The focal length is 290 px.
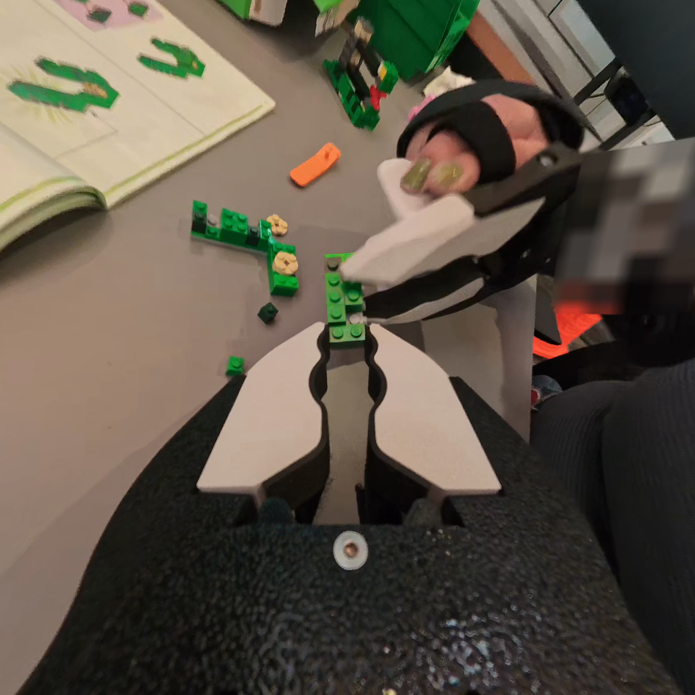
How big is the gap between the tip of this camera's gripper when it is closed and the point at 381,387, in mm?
57

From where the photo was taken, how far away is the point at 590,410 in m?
0.266

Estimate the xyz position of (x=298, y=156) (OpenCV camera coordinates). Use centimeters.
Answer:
(-4.6, -17.7, 27.0)

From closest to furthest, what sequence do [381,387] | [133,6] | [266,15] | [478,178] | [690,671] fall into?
[381,387]
[478,178]
[690,671]
[133,6]
[266,15]

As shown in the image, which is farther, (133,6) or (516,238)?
(133,6)

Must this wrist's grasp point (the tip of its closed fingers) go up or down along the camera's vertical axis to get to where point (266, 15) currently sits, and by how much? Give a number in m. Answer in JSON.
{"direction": "up", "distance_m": 0.343}

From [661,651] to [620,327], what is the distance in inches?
7.05

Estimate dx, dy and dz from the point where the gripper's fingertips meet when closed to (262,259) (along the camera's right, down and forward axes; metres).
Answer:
(-0.061, -0.053, 0.063)

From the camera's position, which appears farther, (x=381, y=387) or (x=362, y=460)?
(x=362, y=460)

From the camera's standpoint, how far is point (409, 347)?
0.361ft

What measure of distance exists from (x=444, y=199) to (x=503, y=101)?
66 millimetres

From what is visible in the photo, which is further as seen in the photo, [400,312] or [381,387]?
[400,312]

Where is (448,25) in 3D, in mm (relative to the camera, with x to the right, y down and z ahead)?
(144, -457, 414)

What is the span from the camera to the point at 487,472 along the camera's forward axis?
0.066m

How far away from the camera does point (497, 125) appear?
0.119 meters

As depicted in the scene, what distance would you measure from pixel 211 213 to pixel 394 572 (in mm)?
224

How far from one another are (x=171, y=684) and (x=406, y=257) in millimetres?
123

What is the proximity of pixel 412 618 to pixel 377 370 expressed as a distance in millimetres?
64

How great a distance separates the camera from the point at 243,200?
218mm

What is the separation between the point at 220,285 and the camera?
0.603ft

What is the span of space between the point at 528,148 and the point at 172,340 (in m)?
0.205

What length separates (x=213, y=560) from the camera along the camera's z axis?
0.158ft

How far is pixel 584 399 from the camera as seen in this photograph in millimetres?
281

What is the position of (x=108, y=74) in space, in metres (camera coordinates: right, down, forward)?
(-0.162, -0.185, 0.197)

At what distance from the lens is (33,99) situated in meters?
0.165

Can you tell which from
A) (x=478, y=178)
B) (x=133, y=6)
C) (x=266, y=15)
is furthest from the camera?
(x=266, y=15)

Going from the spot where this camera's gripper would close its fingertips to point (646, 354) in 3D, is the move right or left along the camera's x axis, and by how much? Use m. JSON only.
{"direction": "right", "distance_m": 0.147}
